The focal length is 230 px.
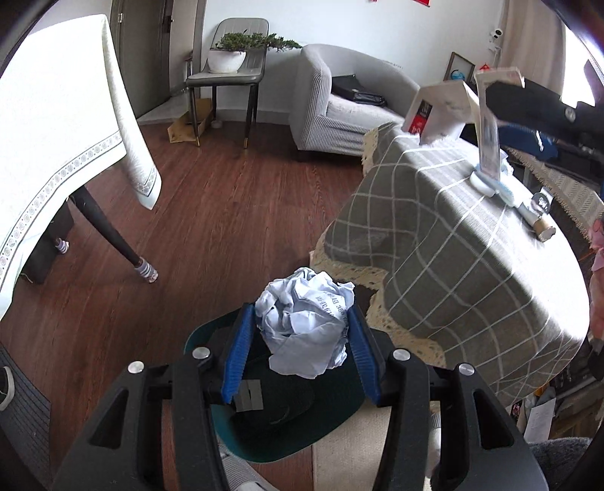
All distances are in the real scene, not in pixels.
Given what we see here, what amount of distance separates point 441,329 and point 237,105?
69.70 inches

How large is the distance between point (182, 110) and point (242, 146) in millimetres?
1078

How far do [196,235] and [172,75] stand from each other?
2410 millimetres

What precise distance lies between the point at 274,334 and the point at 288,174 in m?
1.062

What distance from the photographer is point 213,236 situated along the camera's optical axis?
77.4 centimetres

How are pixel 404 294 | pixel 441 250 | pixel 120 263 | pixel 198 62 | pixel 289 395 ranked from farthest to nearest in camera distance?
pixel 198 62 → pixel 120 263 → pixel 289 395 → pixel 404 294 → pixel 441 250

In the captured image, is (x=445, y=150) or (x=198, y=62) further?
(x=198, y=62)

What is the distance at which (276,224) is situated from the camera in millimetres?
856

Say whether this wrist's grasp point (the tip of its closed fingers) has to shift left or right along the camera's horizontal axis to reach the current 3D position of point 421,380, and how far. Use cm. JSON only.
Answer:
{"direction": "right", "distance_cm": 3.9}

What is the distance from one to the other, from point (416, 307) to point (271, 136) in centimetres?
144.0

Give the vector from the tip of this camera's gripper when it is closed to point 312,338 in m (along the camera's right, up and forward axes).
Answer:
(0.006, -0.007, -0.025)

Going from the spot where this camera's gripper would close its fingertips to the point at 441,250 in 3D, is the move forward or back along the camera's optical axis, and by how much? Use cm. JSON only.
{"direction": "forward", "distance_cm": 4.2}

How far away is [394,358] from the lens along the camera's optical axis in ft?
0.238

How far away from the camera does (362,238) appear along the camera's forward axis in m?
0.289

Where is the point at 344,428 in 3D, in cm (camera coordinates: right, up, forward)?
(10.9, -44.1, 44.4)

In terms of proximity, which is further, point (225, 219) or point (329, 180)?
point (329, 180)

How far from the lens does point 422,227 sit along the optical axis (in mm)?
212

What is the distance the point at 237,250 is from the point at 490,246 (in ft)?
2.325

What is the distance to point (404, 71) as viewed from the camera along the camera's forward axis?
116.5cm

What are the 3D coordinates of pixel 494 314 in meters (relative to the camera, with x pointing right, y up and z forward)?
(0.175, -0.057, 0.149)

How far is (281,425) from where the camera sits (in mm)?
416

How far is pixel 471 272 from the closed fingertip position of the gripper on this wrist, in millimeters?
144

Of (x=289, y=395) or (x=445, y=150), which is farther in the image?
(x=289, y=395)

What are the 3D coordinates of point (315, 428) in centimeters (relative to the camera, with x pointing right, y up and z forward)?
(2.2, -26.6, 27.2)

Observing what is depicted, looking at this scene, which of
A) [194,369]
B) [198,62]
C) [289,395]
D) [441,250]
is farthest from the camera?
[198,62]

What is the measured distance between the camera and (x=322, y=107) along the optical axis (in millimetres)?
887

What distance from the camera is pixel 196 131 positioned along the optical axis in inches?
44.23
